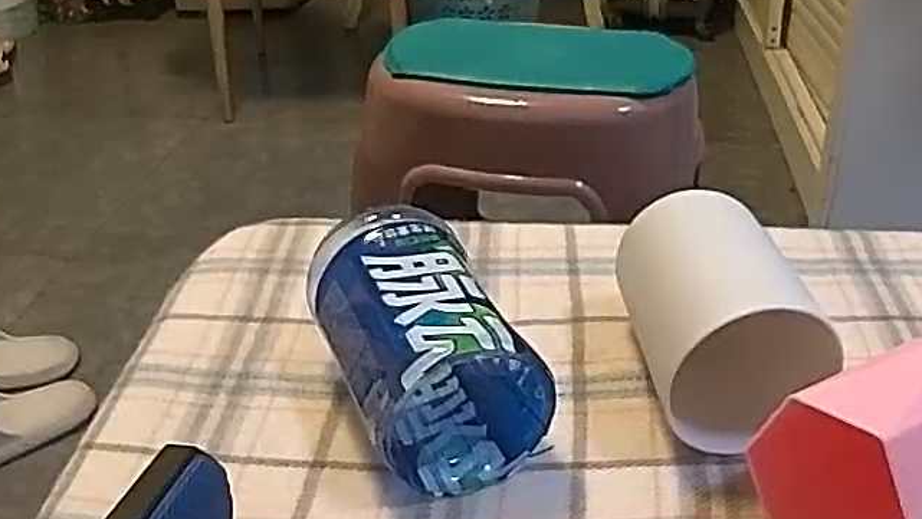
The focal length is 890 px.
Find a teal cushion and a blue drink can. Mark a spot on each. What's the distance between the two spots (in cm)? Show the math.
Teal cushion: at (544, 58), depth ≈ 87.0 cm
Blue drink can: at (429, 365), depth ≈ 28.0 cm
Offset across the image ≈ 19.8 cm
Depth offset = 87.0 - 28.0 = 59.0 cm
Total distance = sqrt(offset across the image^2 + depth offset^2) = sqrt(19.8^2 + 59.0^2) = 62.2 cm
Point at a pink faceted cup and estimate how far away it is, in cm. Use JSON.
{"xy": [878, 452], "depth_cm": 25.6}
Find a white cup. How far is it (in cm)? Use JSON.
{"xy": [727, 315], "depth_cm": 30.8}
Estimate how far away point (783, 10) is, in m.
2.079
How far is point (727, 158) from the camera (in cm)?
179.7
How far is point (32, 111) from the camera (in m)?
1.897
